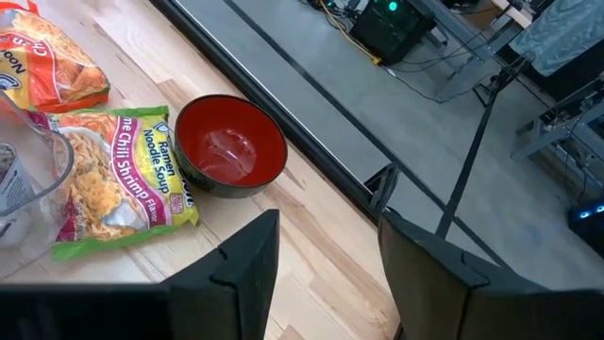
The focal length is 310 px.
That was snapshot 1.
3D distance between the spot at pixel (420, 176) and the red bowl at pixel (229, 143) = 6.5 feet.
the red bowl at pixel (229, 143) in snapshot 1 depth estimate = 1.1 feet.
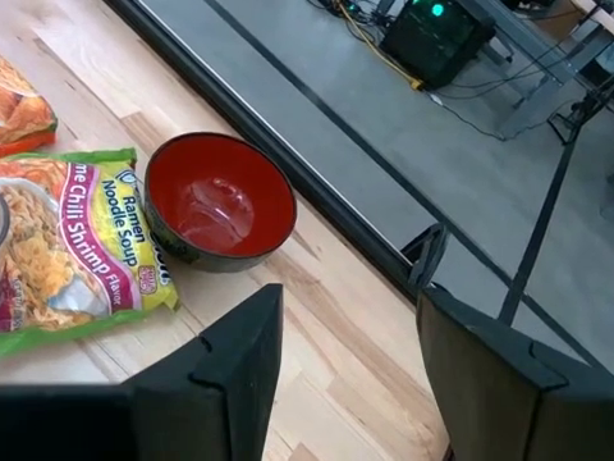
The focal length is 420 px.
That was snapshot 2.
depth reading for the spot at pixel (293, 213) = 1.1 feet.
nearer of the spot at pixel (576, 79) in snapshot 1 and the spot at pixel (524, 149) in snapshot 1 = The spot at pixel (524, 149) in snapshot 1.
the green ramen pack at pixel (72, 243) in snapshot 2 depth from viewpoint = 0.9 feet.
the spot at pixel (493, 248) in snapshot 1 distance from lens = 6.7 feet.
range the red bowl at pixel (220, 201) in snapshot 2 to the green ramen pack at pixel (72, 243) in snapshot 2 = 0.4 feet.
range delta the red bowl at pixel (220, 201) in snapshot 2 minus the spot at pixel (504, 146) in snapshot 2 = -8.1 feet.
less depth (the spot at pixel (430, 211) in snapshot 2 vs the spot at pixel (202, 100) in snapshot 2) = The spot at pixel (202, 100) in snapshot 2.
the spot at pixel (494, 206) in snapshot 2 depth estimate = 7.7 feet.
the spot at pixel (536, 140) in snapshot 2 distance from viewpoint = 10.2 feet.
